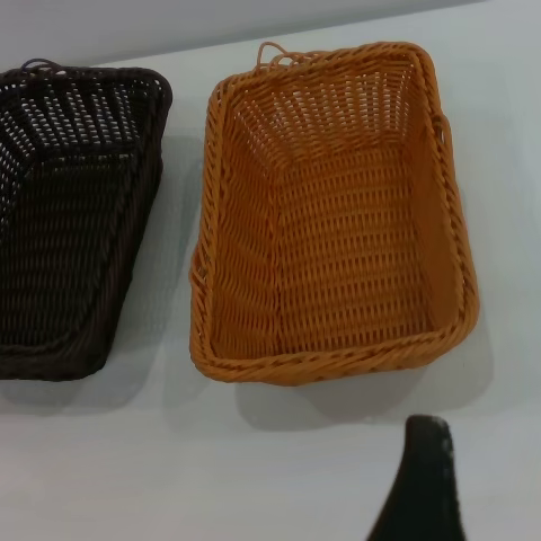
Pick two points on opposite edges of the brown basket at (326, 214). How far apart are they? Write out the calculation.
Physical size ≈ 19.9 cm
Opposite edges: (201, 214), (463, 214)
Size in pixels = 463 - 201 = 262 px
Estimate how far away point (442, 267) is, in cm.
50.2
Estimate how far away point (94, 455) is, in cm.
53.4
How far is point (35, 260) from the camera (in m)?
0.641
